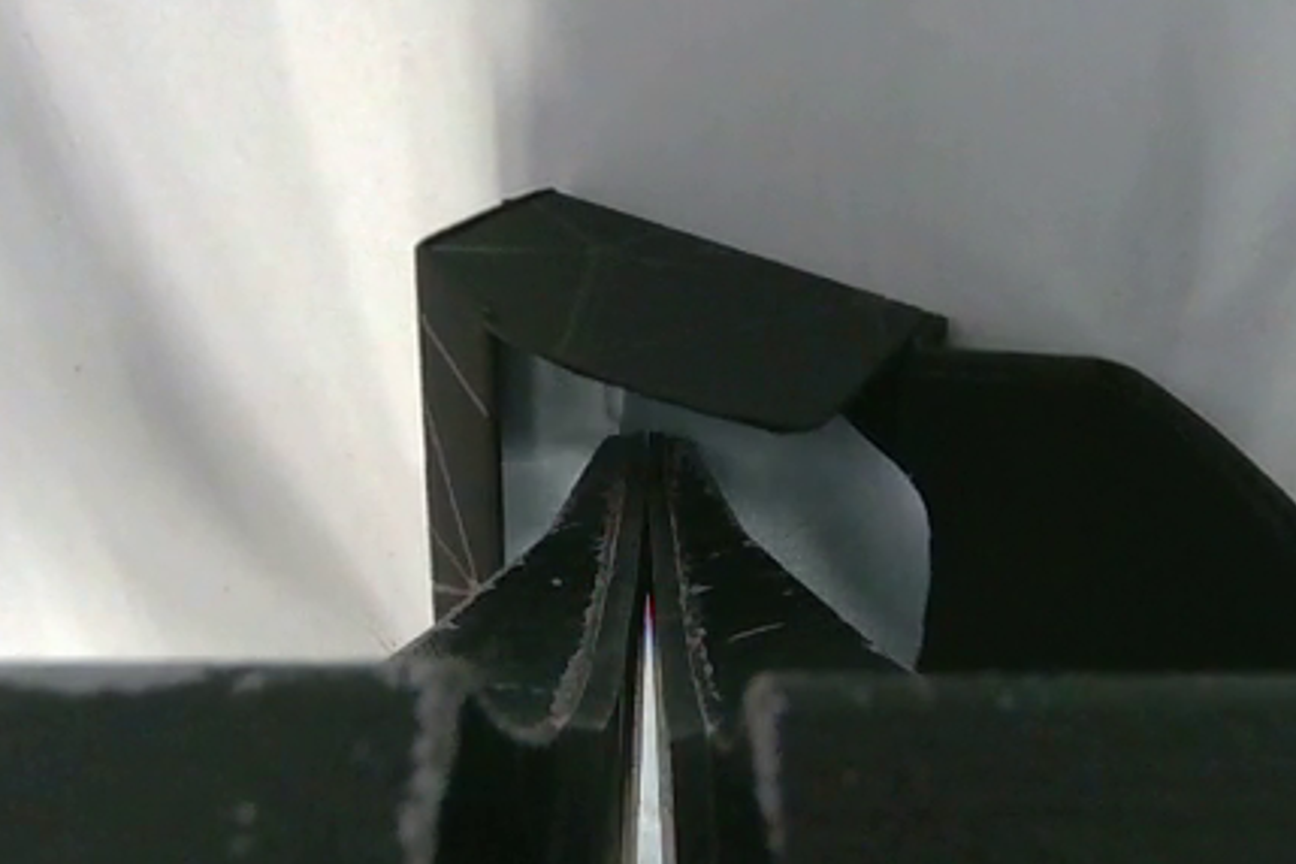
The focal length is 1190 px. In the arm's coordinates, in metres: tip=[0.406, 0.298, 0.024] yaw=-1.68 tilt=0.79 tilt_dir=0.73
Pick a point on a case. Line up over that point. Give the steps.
Case: at (675, 318)
Spot straight below the gripper: (669, 444)
Error right in the image: about 0.015 m
Error up in the image: about 0.027 m
Image right, in the arm's axes = (cos(yaw), sin(yaw)) = (cos(-1.68), sin(-1.68)) = (-0.109, -0.994)
Image up, in the arm's axes = (-sin(yaw), cos(yaw)) = (0.994, -0.109)
Move = error right * image right + error up * image up = 0.015 * (-0.109, -0.994) + 0.027 * (0.994, -0.109) = (0.025, -0.018) m
Target = tip + move = (0.406, 0.298) + (0.025, -0.018) = (0.431, 0.280) m
Distance to move = sqrt(0.025^2 + (-0.018)^2) = 0.031 m
Lined up before the move (within 0.02 m)? 0.031 >= 0.02, so no
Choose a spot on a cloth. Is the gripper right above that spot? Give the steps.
Cloth: at (862, 515)
Spot straight below the gripper: (669, 444)
Error right in the image: about 0.029 m
Error up in the image: about 0.000 m
Image right, in the arm's axes = (cos(yaw), sin(yaw)) = (cos(-1.68), sin(-1.68)) = (-0.109, -0.994)
Image up, in the arm's axes = (-sin(yaw), cos(yaw)) = (0.994, -0.109)
Move = error right * image right + error up * image up = 0.029 * (-0.109, -0.994) + 0.000 * (0.994, -0.109) = (-0.003, -0.029) m
Target = tip + move = (0.406, 0.298) + (-0.003, -0.029) = (0.403, 0.269) m
Distance to move = sqrt((-0.003)^2 + (-0.029)^2) = 0.029 m
Lined up (within 0.02 m)? 0.029 >= 0.02, so no
